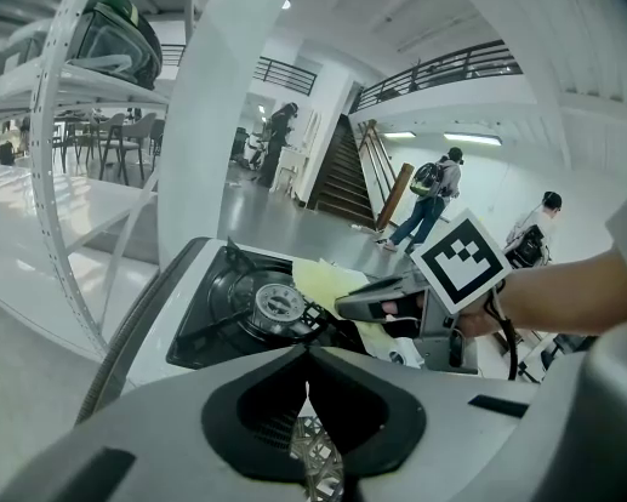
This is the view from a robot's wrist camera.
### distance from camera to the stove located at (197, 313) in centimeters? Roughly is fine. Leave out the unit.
17

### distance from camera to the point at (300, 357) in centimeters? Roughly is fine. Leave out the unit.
9

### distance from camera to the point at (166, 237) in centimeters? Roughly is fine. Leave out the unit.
65

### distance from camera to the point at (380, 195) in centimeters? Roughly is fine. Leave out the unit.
358

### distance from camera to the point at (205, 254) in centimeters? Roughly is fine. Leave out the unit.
27

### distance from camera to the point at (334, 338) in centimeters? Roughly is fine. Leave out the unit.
22

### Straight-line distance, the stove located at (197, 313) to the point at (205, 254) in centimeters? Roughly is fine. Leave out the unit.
13

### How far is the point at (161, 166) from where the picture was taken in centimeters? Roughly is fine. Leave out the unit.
52

